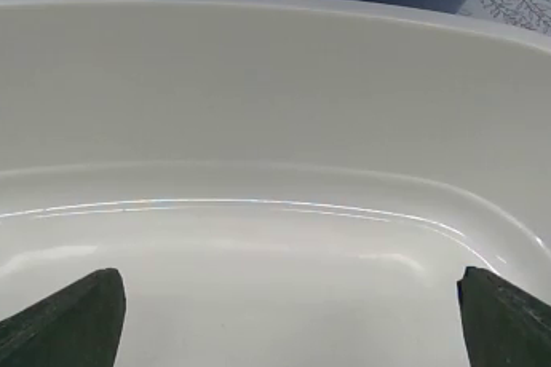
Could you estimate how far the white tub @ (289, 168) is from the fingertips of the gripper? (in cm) 9.3
